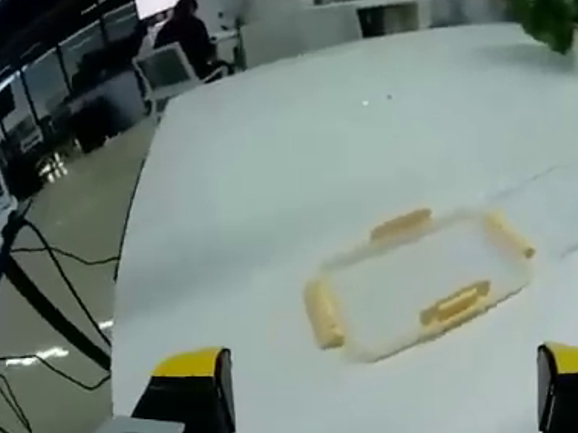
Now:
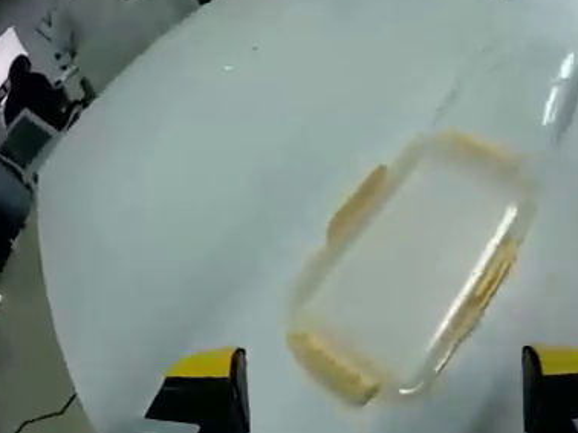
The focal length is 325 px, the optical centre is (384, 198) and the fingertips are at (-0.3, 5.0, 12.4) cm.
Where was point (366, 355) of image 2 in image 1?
[351, 318]
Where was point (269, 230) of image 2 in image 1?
[333, 218]
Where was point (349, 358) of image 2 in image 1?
[338, 314]
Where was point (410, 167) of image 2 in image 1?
[450, 221]
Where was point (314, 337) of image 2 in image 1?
[323, 288]
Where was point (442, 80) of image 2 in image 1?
[511, 175]
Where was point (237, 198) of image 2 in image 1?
[321, 191]
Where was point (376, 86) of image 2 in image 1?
[460, 160]
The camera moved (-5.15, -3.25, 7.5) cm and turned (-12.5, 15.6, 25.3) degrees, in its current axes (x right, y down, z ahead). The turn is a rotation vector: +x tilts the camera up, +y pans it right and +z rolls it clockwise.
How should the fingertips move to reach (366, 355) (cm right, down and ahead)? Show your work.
In image 1: (351, 318)
Lens distortion: significant, but it mostly cancels in the depth
With the camera's turn undone = (351, 318) rotated by (12.5, -15.6, -25.3) degrees = (304, 269)
Parallax in y = 269 − 355 = -86 px
Pixels from centre = 269 − 198 = 71 px
Depth = (focal length × move down − pixels from centre × move ahead) / parallax = (325 × (-3.25) − 71 × 7.5) / (-86) = (-1056.25 − 532.5) / (-86) = -1588.75 / (-86) = 18.5 cm
Right of the camera ≈ -1.1 cm
Down from the camera ≈ 9.7 cm
Offset = (right, down, depth) − fingertips = (-1.1, 9.7, 18.5) − (-0.3, 5.0, 12.4) = (-0.8, 4.7, 6.1) cm
If I closed now, would that point be between the fingertips? no
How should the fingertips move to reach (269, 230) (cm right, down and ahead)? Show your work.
In image 1: (333, 218)
Lens distortion: small
With the camera's turn undone = (333, 218) rotated by (12.5, -15.6, -25.3) degrees = (237, 190)
Parallax in y = 190 − 230 = -40 px
Pixels from centre = 190 − 198 = -8 px
Depth = (focal length × move down − pixels from centre × move ahead) / parallax = (325 × (-3.25) − (-8) × 7.5) / (-40) = (-1056.25 − (-60)) / (-40) = -996.25 / (-40) = 24.9 cm
Right of the camera ≈ -9.2 cm
Down from the camera ≈ 2.5 cm
Offset = (right, down, depth) − fingertips = (-9.2, 2.5, 24.9) − (-0.3, 5.0, 12.4) = (-8.9, -2.5, 12.5) cm
If I closed now, would that point be between the fingertips? no
